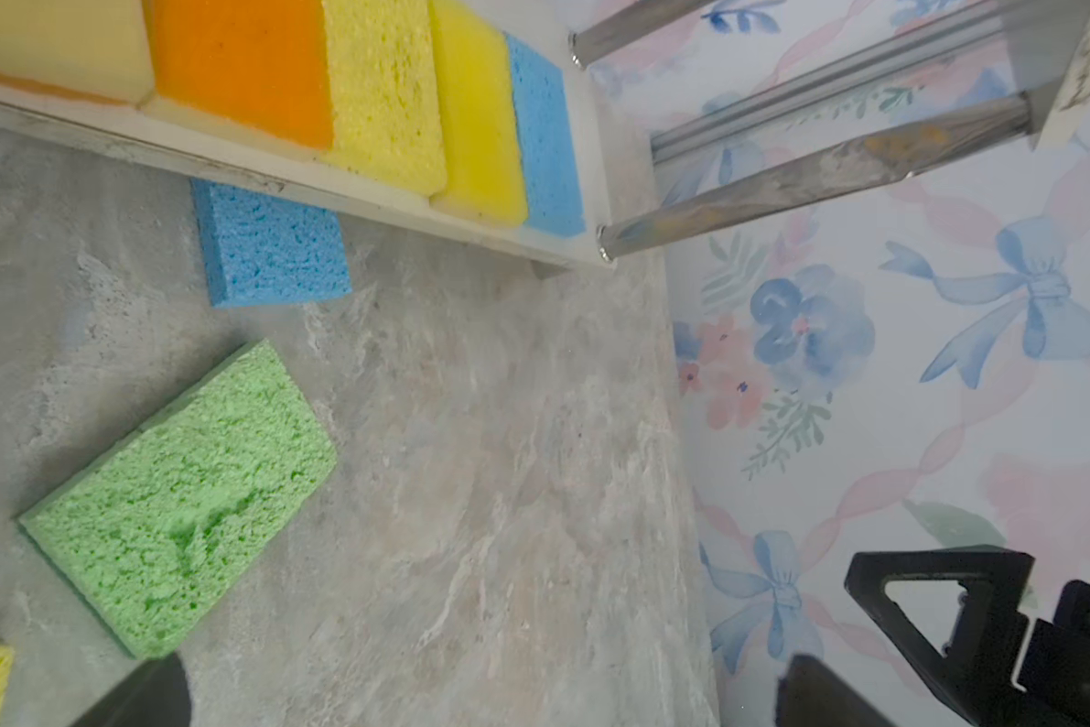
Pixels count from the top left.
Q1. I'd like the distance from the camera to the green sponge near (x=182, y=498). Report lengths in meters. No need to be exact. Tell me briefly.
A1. The estimated depth of the green sponge near (x=182, y=498) from the camera is 0.25 m.

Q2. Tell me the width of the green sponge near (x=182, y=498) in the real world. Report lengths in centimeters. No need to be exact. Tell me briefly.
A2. The physical width of the green sponge near (x=182, y=498) comes out to 7 cm.

